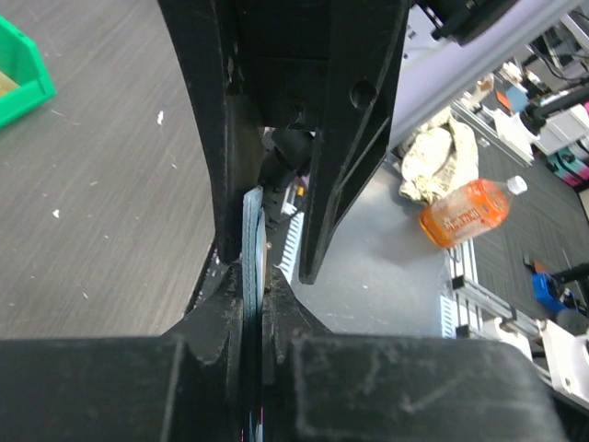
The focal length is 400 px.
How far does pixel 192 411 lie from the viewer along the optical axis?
0.041 m

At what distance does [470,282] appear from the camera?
2.835 feet

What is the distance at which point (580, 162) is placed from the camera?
4.525 m

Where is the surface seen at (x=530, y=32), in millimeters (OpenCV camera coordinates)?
(404, -324, 720)

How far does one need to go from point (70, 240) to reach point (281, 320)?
43.8 centimetres

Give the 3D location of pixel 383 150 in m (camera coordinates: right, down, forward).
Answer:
(0.042, -0.034, 0.194)

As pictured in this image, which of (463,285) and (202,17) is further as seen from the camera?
(463,285)

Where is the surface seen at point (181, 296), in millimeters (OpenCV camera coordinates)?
(-144, 96, 494)

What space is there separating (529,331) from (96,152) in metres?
0.951

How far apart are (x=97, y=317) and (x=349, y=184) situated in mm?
362

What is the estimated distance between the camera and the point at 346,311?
649mm

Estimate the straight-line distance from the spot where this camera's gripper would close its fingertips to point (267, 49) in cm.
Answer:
8.7

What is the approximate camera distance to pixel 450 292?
2.759 feet

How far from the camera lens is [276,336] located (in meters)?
0.077

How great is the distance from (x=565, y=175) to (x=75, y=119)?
5.257 m

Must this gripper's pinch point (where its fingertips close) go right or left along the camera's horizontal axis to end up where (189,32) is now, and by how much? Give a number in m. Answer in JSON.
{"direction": "left", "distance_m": 0.019}

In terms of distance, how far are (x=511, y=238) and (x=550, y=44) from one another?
2709 millimetres

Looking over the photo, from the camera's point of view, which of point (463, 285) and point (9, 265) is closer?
point (9, 265)

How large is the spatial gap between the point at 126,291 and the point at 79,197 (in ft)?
0.438

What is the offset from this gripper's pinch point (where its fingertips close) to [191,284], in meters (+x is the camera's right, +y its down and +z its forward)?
(-0.118, 0.065, 0.362)

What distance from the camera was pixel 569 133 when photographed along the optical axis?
4.332 m

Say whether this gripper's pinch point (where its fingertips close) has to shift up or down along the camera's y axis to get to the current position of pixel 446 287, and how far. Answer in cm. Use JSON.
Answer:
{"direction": "down", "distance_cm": 11.8}

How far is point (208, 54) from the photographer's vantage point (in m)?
0.135

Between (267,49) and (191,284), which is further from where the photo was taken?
(191,284)

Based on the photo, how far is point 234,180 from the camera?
15.8 cm

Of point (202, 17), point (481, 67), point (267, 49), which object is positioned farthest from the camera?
point (481, 67)

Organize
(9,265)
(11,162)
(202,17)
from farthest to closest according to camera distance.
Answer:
(11,162) > (9,265) > (202,17)
